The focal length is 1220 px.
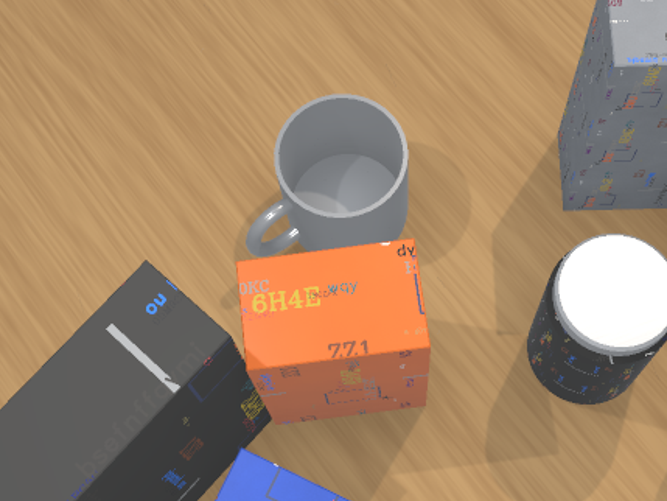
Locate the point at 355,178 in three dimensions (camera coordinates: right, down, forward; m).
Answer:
(0.015, -0.051, 0.864)

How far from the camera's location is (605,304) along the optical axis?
68.3cm

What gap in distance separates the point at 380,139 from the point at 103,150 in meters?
0.210

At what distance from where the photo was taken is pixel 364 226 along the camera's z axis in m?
0.779

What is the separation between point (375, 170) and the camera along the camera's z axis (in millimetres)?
865

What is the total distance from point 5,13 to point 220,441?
0.397 m

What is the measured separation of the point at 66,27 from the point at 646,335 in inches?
19.63

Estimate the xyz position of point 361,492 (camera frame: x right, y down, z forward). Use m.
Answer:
(0.018, 0.158, 0.798)

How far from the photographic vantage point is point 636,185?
80.7cm

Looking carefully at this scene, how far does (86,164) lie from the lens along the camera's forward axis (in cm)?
88.4

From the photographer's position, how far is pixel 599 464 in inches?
31.34

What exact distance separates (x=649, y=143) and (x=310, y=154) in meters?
0.234

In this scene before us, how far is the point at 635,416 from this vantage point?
2.640 ft

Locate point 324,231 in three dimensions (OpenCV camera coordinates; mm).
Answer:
(-6, -13, 786)

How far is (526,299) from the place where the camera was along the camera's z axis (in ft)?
2.734

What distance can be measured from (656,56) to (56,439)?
366mm

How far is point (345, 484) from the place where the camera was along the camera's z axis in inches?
31.52

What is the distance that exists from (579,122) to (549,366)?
0.154 metres
